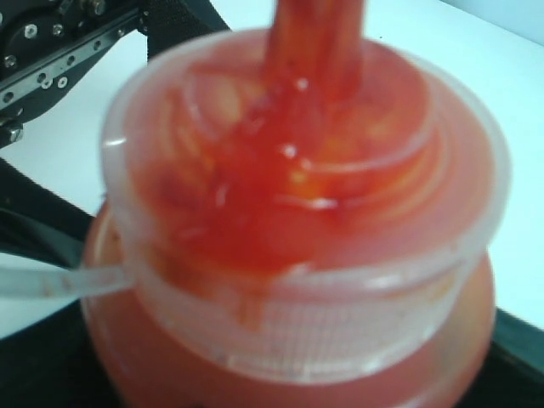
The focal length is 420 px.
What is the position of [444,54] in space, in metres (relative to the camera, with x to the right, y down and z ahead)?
(0.171, -0.131, 0.418)

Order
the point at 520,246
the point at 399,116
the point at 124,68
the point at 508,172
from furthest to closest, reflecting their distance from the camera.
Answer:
the point at 124,68 > the point at 399,116 > the point at 508,172 > the point at 520,246

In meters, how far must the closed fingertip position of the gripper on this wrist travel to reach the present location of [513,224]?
0.211

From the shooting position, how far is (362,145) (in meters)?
0.315

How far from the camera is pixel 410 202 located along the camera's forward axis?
281 millimetres

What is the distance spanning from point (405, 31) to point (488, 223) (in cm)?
26.6

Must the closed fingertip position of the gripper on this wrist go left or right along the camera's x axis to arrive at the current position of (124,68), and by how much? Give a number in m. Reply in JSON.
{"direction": "left", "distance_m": 0.135}

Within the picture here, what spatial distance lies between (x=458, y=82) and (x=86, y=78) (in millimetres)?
333

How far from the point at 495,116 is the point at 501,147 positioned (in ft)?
0.135

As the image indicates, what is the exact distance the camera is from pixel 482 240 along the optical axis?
0.256 metres

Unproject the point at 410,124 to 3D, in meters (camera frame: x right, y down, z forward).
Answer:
(0.112, -0.050, 0.336)

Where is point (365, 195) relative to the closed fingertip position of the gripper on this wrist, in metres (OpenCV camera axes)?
(0.062, -0.028, 0.161)

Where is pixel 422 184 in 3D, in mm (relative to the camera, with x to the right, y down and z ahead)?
(107, -2, 295)

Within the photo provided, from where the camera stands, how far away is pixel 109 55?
15.72 inches

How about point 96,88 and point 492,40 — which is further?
point 492,40

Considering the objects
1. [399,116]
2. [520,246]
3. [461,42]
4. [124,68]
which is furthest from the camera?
[461,42]

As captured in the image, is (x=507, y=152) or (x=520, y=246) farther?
(x=507, y=152)

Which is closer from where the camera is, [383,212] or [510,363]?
[510,363]

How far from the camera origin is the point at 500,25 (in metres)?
0.475

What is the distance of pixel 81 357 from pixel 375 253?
7.94 inches

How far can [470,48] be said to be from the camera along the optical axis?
1.407 feet

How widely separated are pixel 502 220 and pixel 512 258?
0.030 m

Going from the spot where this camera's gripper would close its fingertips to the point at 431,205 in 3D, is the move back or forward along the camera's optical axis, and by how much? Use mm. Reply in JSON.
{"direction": "forward", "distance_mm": 162}

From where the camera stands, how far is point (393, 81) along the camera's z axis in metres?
0.381

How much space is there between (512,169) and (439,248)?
0.103 m

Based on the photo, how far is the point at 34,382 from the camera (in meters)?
0.055

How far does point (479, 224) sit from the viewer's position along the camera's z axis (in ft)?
0.871
